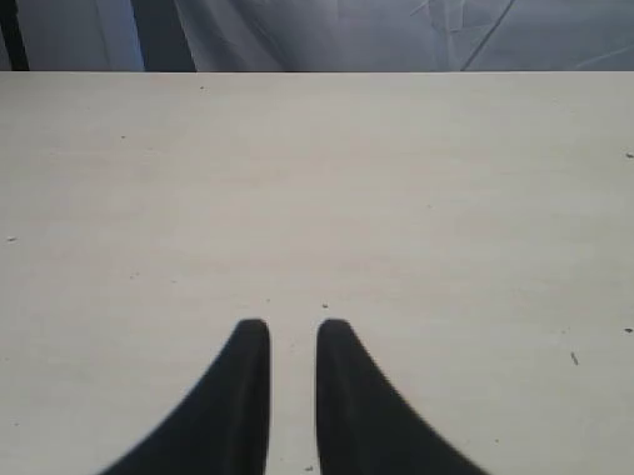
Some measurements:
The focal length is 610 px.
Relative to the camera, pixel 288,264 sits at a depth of 410 mm.
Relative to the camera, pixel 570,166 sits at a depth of 506 mm.
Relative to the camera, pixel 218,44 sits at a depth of 947 mm.
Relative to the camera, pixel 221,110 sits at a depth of 598 mm.
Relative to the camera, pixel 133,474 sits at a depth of 68 mm.
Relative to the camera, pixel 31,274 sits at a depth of 402 mm.
